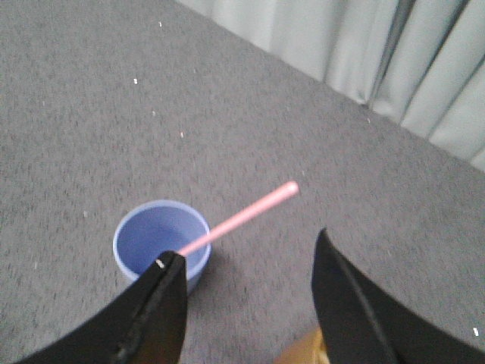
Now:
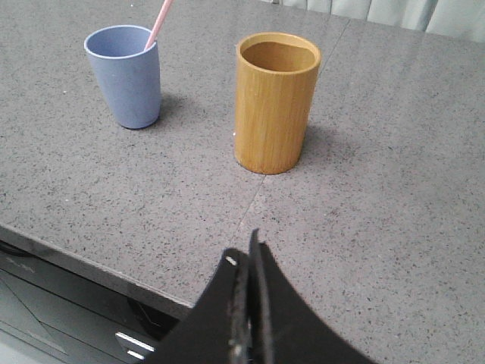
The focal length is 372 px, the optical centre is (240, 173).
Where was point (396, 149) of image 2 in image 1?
out of view
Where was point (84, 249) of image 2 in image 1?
out of view
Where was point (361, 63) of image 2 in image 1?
[453, 245]
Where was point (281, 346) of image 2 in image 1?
on the gripper
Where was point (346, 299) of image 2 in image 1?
out of view
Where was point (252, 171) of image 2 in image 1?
out of view
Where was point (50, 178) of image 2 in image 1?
out of view
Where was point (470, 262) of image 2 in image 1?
out of view
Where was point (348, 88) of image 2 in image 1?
[431, 293]
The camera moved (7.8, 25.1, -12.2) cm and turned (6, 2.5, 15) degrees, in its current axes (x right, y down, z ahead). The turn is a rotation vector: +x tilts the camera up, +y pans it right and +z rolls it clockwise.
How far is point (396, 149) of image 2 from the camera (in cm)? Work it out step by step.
Match in image 1: out of view, so can't triangulate
Depth ≈ 46.2 cm
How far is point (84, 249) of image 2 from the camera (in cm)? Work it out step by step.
Match in image 1: out of view, so can't triangulate
Depth ≈ 35.1 cm
